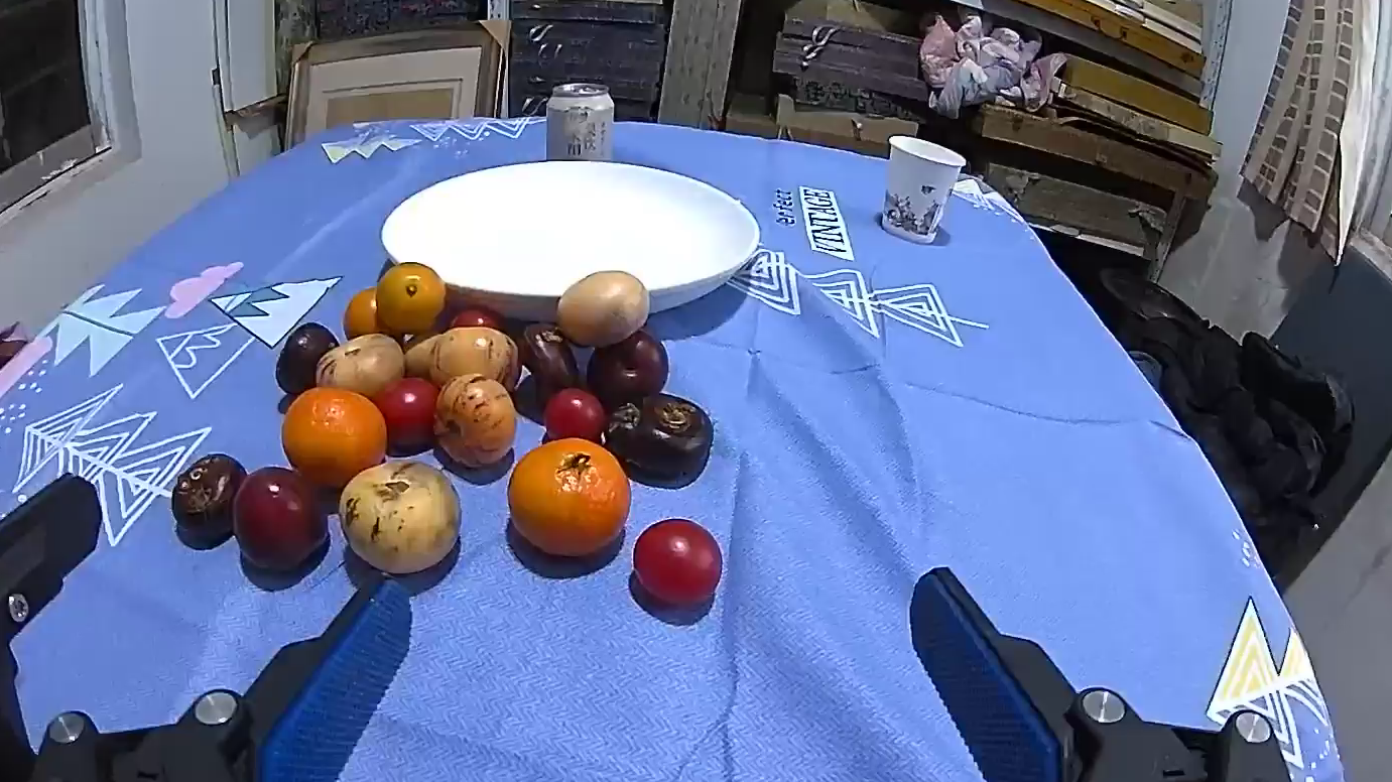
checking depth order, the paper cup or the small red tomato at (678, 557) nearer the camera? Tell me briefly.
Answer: The small red tomato, it seems.
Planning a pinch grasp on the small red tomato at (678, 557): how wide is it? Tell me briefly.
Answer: 3.0 cm, roughly.
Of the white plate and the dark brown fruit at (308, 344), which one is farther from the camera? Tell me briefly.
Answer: the white plate
